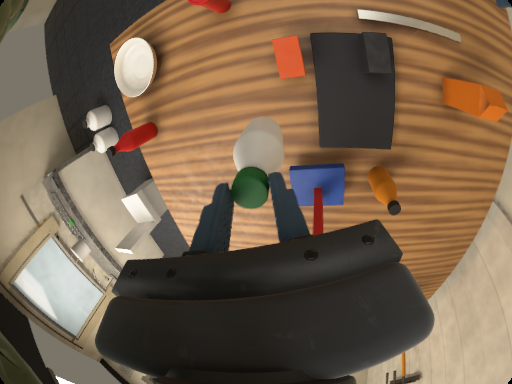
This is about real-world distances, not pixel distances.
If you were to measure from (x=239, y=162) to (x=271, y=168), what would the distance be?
0.031m

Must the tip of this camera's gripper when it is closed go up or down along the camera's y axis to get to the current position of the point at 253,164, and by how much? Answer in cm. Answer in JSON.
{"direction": "up", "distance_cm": 2.1}

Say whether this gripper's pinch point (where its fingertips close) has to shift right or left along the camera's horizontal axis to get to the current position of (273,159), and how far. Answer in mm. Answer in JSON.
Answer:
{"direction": "right", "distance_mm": 22}

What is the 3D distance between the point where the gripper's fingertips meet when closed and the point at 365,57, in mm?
425

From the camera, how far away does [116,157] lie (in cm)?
209.7

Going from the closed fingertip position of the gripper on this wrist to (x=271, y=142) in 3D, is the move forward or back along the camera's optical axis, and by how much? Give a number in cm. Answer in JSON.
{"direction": "forward", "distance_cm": 4.1}

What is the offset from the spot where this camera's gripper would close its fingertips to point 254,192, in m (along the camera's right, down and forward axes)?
(0.003, 0.003, -0.007)

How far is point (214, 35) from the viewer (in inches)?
16.12

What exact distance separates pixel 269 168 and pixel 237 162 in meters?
0.034

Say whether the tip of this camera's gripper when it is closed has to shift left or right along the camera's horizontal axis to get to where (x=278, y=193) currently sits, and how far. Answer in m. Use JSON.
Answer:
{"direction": "right", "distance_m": 0.018}

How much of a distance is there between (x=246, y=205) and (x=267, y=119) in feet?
0.528

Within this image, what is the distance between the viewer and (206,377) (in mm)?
26

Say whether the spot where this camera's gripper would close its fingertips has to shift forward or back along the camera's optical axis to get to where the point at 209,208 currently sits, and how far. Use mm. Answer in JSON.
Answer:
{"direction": "back", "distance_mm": 34}

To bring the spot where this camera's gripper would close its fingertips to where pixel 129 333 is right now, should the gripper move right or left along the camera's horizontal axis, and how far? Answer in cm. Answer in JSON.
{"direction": "left", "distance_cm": 3.6}

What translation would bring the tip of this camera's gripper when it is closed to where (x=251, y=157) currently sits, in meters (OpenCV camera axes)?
(0.000, -0.029, 0.021)

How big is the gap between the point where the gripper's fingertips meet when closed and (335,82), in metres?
0.419

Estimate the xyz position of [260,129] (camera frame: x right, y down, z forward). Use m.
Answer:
(0.005, -0.070, 0.205)

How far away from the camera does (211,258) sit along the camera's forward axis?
65 mm

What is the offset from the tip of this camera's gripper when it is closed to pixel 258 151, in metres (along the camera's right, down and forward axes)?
(0.007, -0.036, 0.026)

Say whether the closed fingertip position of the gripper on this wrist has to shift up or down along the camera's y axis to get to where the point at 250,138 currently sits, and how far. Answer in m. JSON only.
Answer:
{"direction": "up", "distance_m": 0.053}
